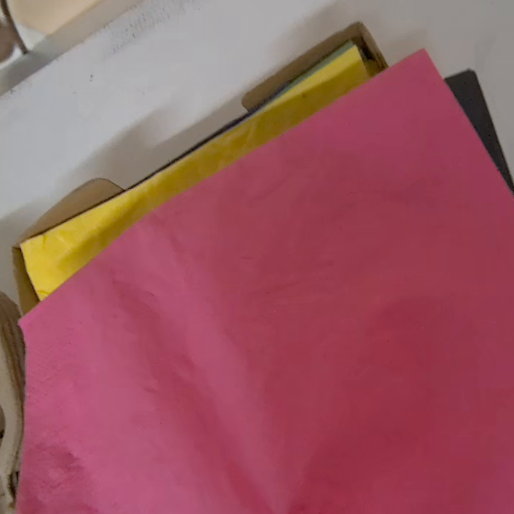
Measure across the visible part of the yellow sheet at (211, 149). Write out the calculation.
Actual size ≈ 19.3 cm
Edges: (27, 274), (358, 51)
Size in pixels = √((358 − 27)² + (274 − 51)²) = 399 px
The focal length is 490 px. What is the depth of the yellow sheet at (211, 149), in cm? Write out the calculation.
Depth = focal length × actual size / size in pixels = 490 × 19.3 / 399 = 23.7 cm
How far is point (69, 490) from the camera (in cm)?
17.4
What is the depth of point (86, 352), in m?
0.192
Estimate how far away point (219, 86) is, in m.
0.294
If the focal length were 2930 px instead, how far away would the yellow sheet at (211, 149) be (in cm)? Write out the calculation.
Depth = focal length × actual size / size in pixels = 2930 × 19.3 / 399 = 141.7 cm
